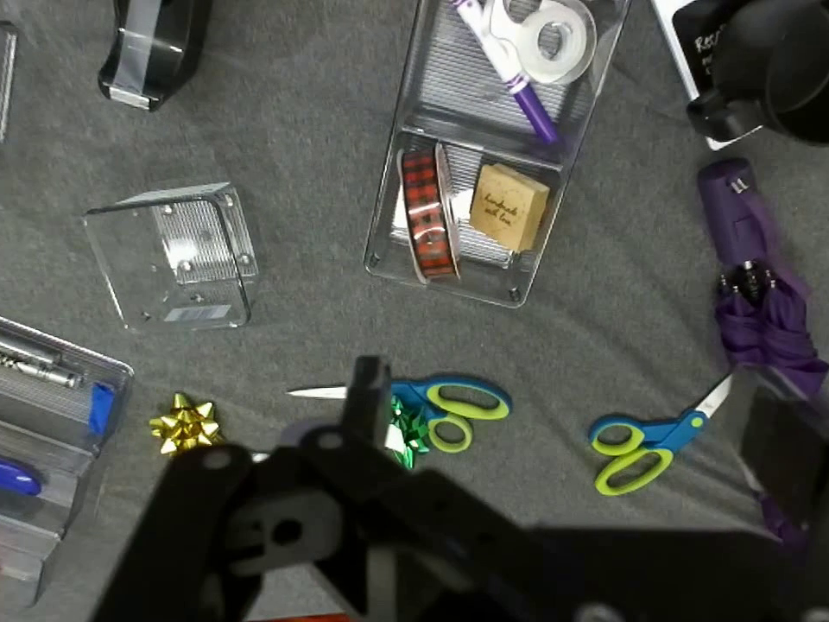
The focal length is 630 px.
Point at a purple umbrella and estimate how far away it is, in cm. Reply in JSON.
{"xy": [789, 351], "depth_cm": 50.1}
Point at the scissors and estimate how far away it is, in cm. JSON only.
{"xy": [659, 437], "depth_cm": 60.2}
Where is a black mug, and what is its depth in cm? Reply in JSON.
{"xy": [816, 63], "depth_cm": 41.4}
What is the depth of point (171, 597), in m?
0.079
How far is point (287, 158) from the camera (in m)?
0.501
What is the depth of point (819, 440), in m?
0.125
